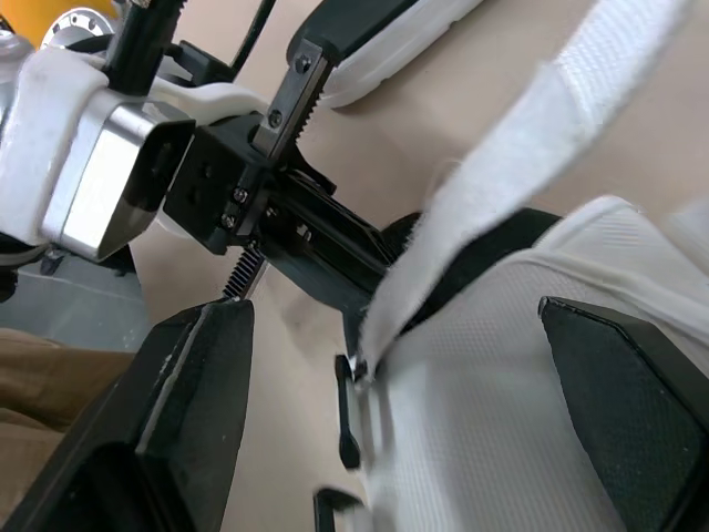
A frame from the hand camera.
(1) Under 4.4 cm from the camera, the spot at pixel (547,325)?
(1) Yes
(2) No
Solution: (2)
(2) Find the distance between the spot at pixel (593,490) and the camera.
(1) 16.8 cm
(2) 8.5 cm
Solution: (2)
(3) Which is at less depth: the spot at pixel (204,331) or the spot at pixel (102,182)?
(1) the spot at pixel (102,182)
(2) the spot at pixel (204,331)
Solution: (2)
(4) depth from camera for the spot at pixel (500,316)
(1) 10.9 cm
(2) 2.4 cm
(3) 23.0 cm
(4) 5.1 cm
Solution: (1)
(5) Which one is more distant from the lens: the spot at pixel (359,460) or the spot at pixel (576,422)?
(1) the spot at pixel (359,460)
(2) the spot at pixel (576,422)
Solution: (1)
